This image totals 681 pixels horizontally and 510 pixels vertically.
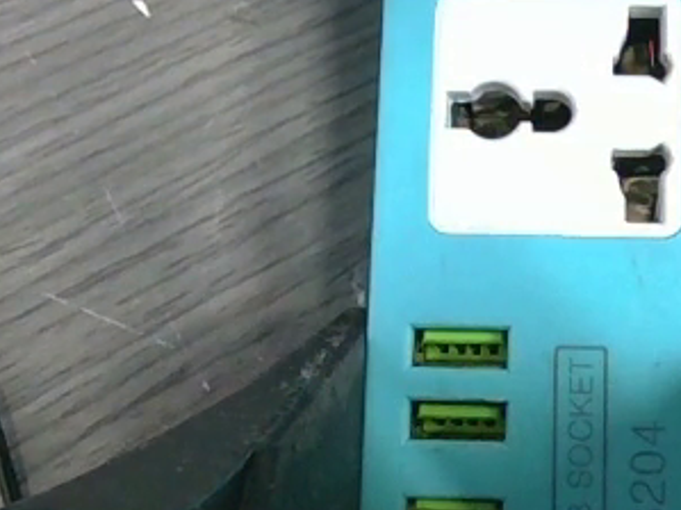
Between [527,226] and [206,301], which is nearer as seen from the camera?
[527,226]

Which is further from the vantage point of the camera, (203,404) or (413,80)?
(203,404)

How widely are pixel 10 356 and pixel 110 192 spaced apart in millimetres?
27

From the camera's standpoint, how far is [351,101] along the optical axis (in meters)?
0.163

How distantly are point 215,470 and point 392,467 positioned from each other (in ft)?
0.129

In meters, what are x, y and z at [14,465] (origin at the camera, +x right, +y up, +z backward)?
(-0.044, -0.029, -0.151)

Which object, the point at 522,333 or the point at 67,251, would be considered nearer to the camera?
the point at 522,333

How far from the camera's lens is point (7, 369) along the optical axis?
5.95 inches

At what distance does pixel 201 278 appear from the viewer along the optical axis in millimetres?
157

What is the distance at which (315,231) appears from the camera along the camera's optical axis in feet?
0.527

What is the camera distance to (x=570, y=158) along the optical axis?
125mm

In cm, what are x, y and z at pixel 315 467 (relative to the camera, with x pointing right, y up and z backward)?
(-0.2, -2.4, -11.4)

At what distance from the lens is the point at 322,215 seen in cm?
16.1

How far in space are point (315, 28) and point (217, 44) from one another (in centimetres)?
1.6

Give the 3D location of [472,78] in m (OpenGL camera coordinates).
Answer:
(0.017, 0.023, -0.129)

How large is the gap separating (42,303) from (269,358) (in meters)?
0.033

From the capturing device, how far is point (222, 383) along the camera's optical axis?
0.515ft

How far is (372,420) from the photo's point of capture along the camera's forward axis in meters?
0.128

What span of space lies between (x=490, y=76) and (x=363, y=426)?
0.048m

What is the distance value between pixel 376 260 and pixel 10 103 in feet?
0.198

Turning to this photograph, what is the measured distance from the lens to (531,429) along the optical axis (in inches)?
4.85
